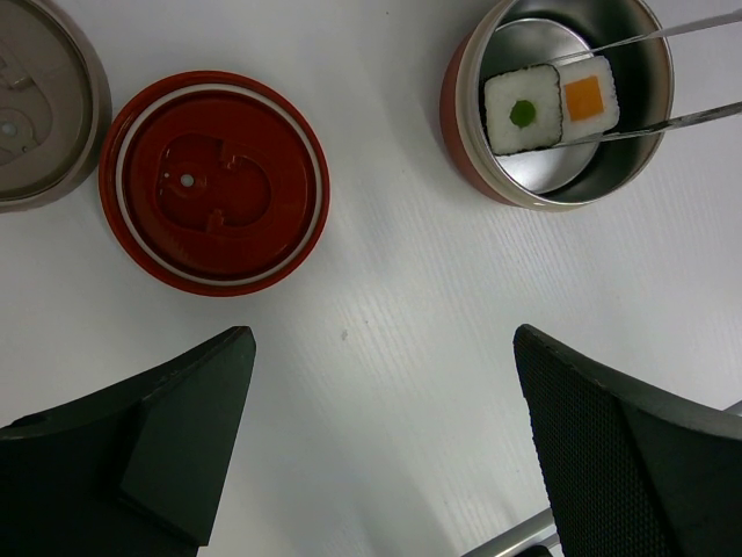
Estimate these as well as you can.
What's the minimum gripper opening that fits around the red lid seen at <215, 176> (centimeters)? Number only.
11.8

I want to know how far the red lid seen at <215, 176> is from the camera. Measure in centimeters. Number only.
24.7

